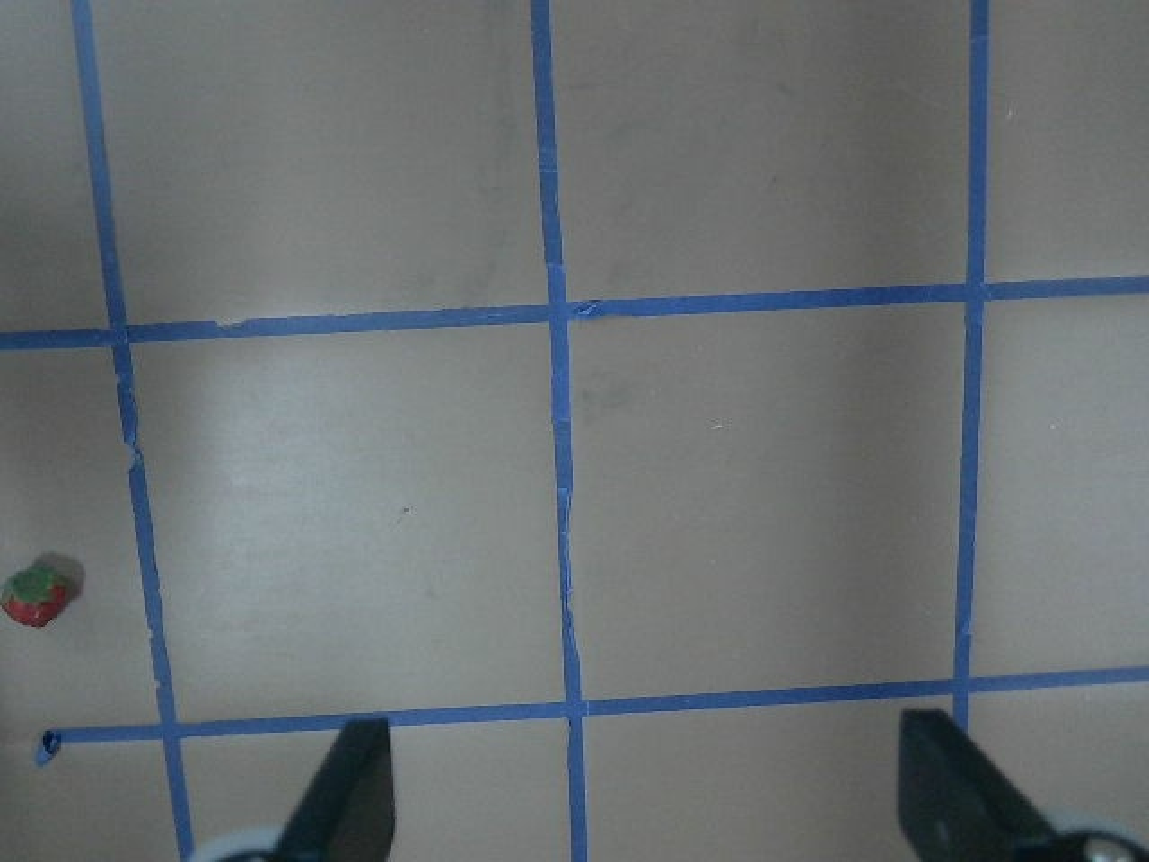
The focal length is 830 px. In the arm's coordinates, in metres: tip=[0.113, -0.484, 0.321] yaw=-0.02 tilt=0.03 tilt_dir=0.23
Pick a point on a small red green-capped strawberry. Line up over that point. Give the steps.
Small red green-capped strawberry: pixel (33, 597)
Spot straight below the gripper: (586, 480)
Gap right in the picture ~ -0.312 m
Gap up in the picture ~ -0.055 m
Picture right, in the arm's axes = (cos(yaw), sin(yaw)) = (cos(-0.02), sin(-0.02)) = (1.000, -0.020)
Picture up, in the arm's axes = (-sin(yaw), cos(yaw)) = (0.020, 1.000)
Move = gap right * picture right + gap up * picture up = -0.312 * (1.000, -0.020) + (-0.055) * (0.020, 1.000) = (-0.313, -0.049) m
Target = tip + move = (0.113, -0.484) + (-0.313, -0.049) = (-0.200, -0.533) m
Distance to move = sqrt((-0.313)**2 + (-0.049)**2) = 0.317 m
Lined up to begin with (within 0.02 m)? 0.317 >= 0.02, so no
